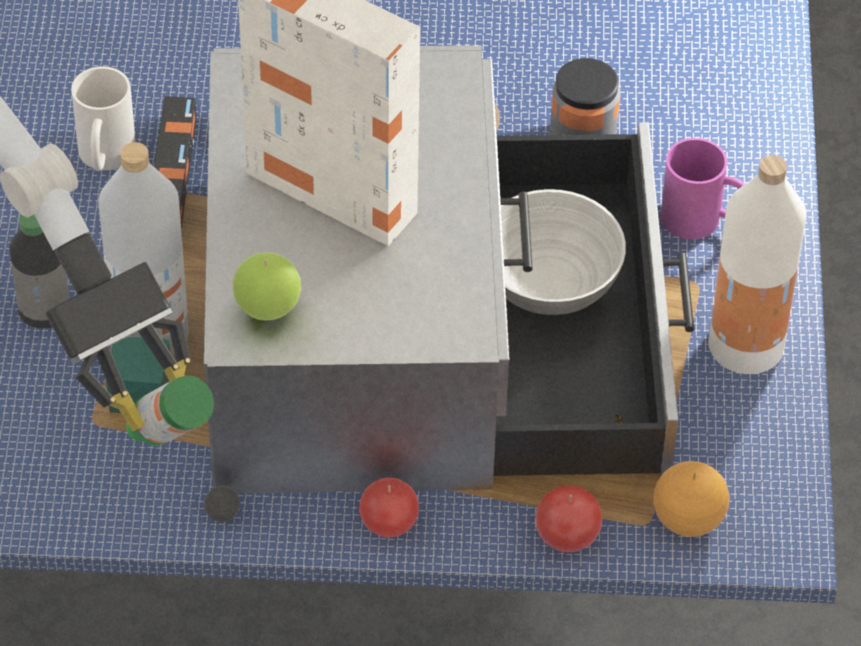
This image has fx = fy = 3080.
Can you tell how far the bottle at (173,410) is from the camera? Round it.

~10 feet

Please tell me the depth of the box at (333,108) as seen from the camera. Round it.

~11 feet

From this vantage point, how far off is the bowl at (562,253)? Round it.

~12 feet

